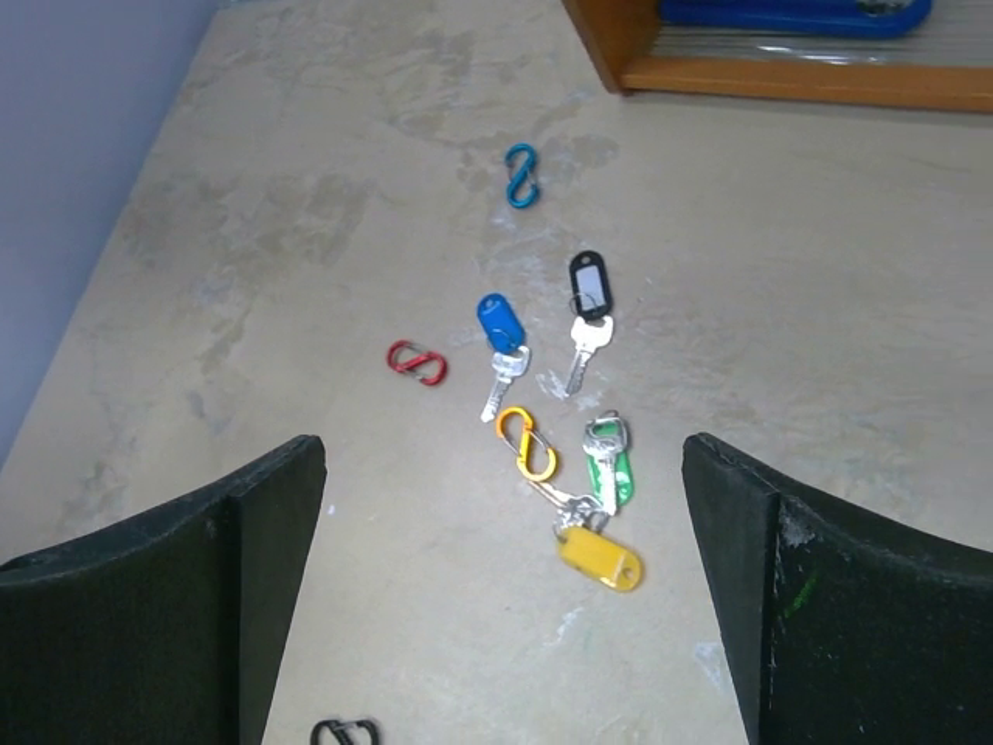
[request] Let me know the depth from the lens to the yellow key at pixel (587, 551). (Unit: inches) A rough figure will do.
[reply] It's about 13 inches away.
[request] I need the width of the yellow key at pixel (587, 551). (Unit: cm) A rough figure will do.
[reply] About 2 centimeters, judging by the image.
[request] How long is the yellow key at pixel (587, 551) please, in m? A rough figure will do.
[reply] It's about 0.05 meters long.
